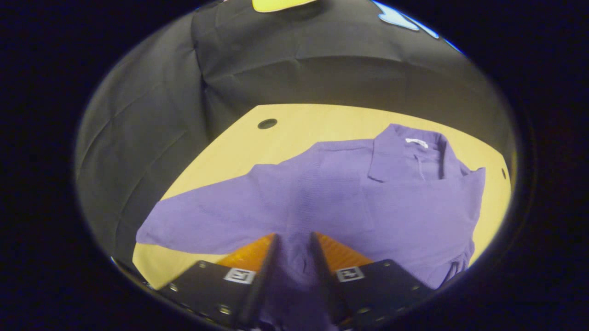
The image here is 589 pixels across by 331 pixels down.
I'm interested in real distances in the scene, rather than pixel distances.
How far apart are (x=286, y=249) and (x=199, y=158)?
1.068 feet

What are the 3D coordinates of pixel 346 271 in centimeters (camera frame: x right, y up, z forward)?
(3.0, -6.7, 6.3)

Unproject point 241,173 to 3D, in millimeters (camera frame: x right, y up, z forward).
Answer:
(-97, -9, 254)

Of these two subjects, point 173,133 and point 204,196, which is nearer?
point 204,196

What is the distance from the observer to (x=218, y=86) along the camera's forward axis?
1.569 feet

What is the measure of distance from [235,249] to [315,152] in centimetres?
21.1

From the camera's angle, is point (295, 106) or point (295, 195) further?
point (295, 106)

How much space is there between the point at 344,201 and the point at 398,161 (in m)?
0.121

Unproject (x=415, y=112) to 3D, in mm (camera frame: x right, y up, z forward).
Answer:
(359, 193, 302)

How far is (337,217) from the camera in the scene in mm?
160

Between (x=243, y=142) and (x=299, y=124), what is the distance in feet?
0.488

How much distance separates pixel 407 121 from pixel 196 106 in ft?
2.939

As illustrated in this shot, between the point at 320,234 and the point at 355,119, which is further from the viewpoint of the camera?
the point at 355,119

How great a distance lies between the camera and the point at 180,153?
75.9 centimetres

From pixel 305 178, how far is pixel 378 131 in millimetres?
216

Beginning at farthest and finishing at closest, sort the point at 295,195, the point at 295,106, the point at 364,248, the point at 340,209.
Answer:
the point at 295,106 > the point at 295,195 > the point at 340,209 > the point at 364,248

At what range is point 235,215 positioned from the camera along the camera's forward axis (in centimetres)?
18.6

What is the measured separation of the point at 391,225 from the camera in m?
0.136

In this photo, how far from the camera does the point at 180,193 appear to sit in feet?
0.797

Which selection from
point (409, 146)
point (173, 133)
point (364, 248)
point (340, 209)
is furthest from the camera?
point (173, 133)

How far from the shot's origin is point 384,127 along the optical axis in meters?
0.298

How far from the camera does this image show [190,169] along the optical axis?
0.973 feet

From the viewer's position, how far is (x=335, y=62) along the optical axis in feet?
0.993
